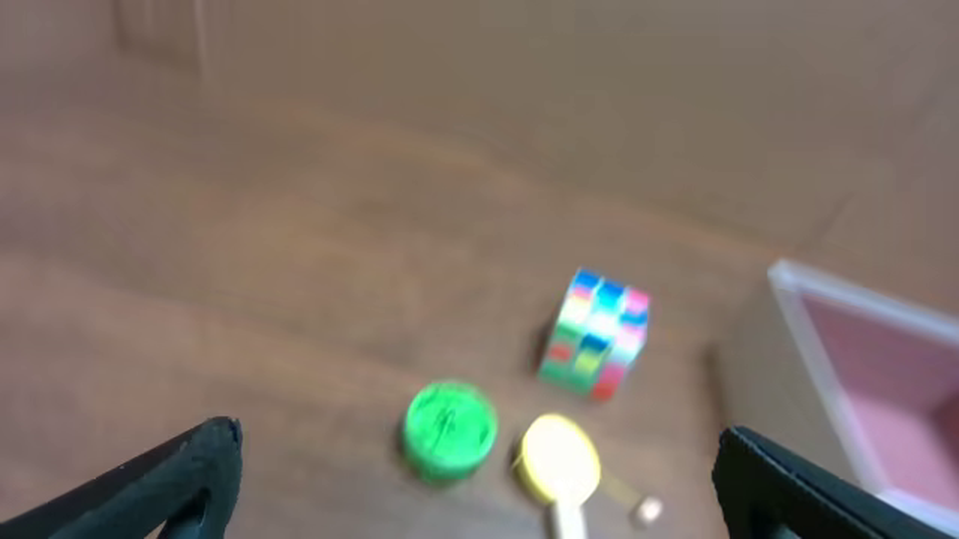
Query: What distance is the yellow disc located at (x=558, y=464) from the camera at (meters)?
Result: Around 0.279 m.
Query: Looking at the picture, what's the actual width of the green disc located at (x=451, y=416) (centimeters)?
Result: Looks like 5.2 cm.
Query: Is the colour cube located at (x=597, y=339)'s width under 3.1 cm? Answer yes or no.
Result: no
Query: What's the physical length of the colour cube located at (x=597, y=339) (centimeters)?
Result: I'd put the colour cube located at (x=597, y=339) at 8.4 cm.
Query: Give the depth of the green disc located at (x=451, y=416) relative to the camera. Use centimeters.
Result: Its depth is about 27.8 cm.
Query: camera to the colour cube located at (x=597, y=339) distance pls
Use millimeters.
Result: The depth is 317 mm.
